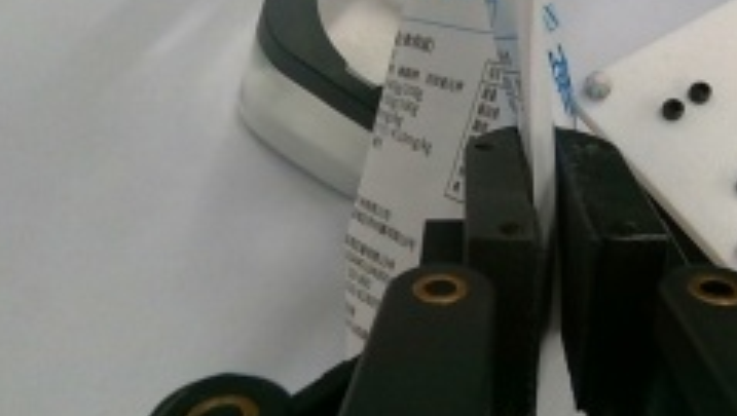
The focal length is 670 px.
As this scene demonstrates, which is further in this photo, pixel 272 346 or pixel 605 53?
pixel 605 53

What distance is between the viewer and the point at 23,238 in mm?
242

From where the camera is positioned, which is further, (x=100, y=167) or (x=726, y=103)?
(x=100, y=167)

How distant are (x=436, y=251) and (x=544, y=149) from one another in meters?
0.023

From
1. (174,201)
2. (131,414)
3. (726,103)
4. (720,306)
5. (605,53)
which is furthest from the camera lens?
(605,53)

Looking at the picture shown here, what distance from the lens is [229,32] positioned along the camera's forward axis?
0.916ft

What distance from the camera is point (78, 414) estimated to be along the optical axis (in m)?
0.234

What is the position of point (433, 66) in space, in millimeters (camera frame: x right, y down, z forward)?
(13, -29, 134)

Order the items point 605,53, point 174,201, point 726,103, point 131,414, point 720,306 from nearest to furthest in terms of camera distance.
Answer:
point 720,306 < point 726,103 < point 131,414 < point 174,201 < point 605,53

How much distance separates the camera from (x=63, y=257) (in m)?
0.244

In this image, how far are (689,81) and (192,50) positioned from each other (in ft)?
0.659

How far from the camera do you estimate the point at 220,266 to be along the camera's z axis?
256 millimetres

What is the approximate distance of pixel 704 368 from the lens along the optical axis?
2.33 inches

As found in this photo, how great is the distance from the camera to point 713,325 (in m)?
0.064

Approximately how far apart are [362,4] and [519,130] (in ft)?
0.484

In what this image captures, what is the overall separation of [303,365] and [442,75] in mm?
155

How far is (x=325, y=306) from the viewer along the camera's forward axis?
10.35 inches

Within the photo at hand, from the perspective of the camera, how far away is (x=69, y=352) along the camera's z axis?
0.779ft

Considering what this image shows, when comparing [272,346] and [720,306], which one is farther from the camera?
[272,346]

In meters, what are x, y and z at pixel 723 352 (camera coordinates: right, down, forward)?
(0.033, 0.014, 0.060)

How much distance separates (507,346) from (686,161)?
2.50 inches

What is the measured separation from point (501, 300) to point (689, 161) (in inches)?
2.49

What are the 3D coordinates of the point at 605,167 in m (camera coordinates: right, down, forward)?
(0.034, -0.006, 0.092)
